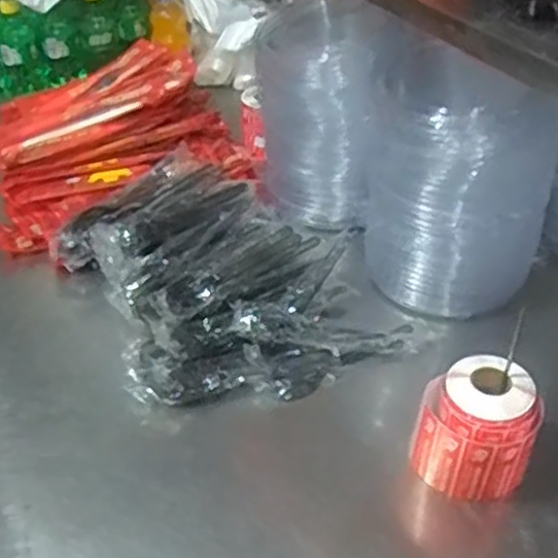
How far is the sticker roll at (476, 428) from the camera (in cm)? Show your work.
Opposite edges: (476, 354), (476, 501)
Real span ~ 11.6 cm
Span in the image = 501 - 354 = 147 px
Focal length ~ 740 px
Distance from the camera = focal length * real span / span in the image = 740 * 11.6 / 147 = 58.4 cm
